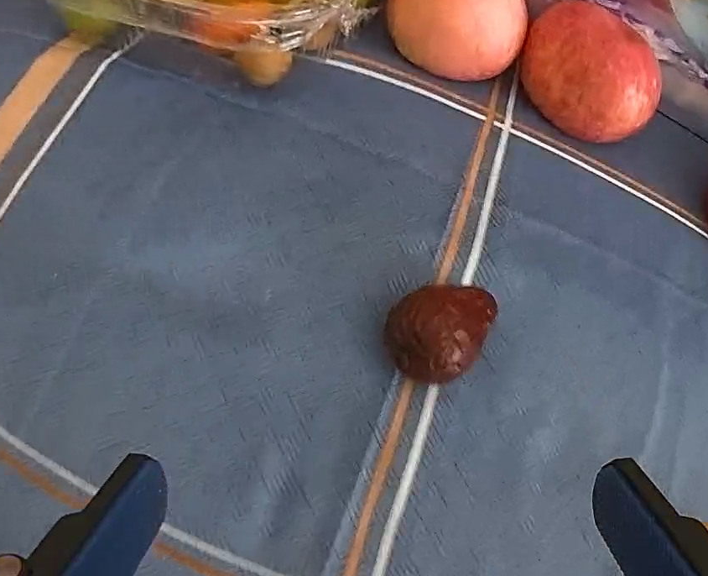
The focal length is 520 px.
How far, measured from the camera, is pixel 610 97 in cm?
21.8

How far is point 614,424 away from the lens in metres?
0.19

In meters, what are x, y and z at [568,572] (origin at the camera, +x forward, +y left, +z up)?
(0.167, -0.083, -0.111)

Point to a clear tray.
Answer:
(166,7)

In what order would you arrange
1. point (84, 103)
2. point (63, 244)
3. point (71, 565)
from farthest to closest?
point (84, 103) > point (63, 244) > point (71, 565)

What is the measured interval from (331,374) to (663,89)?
27.5 cm

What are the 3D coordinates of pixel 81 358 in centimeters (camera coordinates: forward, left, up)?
(17.2, 10.2, -2.6)

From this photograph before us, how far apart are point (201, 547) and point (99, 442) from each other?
5.2 cm

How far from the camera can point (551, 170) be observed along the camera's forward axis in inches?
9.32

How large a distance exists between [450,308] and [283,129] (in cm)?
11.3

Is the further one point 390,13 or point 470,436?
point 390,13

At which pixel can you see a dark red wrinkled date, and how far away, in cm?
[439, 332], 17.2 cm

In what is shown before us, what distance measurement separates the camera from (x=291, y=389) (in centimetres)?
18.1

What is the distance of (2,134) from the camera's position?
203mm

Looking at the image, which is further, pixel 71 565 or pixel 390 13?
pixel 390 13

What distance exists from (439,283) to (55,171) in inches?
6.90

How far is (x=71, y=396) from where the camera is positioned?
0.546 ft

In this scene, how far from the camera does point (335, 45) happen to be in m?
0.25

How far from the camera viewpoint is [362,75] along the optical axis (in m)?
0.24
